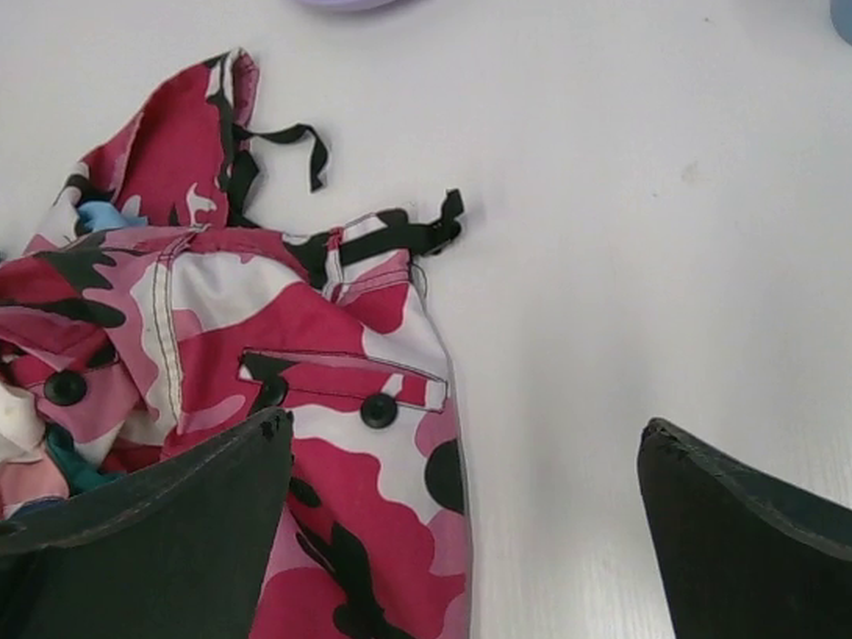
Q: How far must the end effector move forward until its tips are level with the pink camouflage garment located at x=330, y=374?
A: 12 cm.
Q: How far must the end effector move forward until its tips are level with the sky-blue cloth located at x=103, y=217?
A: 25 cm.
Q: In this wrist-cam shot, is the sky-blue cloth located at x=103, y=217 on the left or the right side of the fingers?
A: Left.
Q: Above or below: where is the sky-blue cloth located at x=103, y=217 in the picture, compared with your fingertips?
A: Above.
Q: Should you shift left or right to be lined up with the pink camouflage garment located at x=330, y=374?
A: Left.
